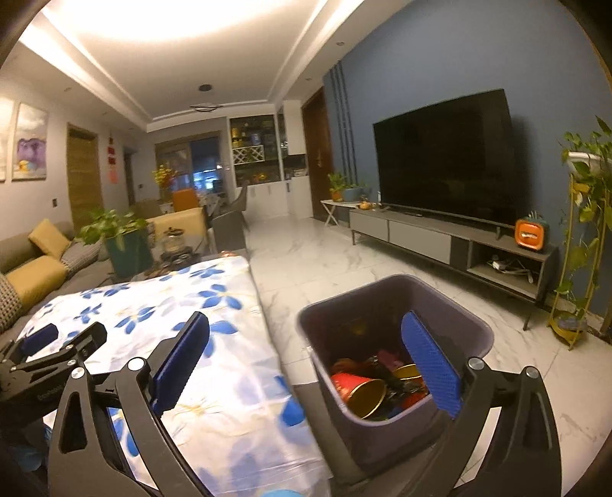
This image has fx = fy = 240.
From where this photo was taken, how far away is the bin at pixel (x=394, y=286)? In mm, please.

The depth is 411 mm.

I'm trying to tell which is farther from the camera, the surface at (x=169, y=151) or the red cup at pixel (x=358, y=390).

The surface at (x=169, y=151) is further away.

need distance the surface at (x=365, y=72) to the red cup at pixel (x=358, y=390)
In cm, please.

approx 291.9 cm

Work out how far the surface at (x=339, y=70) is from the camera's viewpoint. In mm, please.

The surface at (x=339, y=70) sits about 2540 mm away.

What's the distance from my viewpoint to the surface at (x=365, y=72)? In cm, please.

It's 206.5 cm away.

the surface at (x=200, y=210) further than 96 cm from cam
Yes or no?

Yes.

